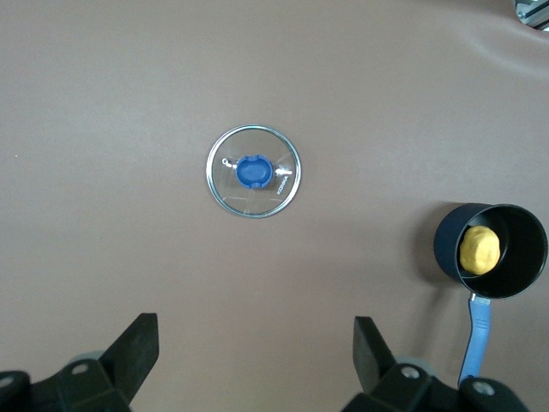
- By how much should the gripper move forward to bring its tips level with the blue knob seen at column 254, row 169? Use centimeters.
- The blue knob seen at column 254, row 169 is 41.3 cm ahead.
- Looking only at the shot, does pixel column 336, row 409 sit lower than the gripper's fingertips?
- Yes.
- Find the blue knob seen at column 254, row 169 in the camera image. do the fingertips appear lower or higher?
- The fingertips are lower in the camera image.
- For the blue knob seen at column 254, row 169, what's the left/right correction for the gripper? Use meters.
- Something like 0.029 m left.
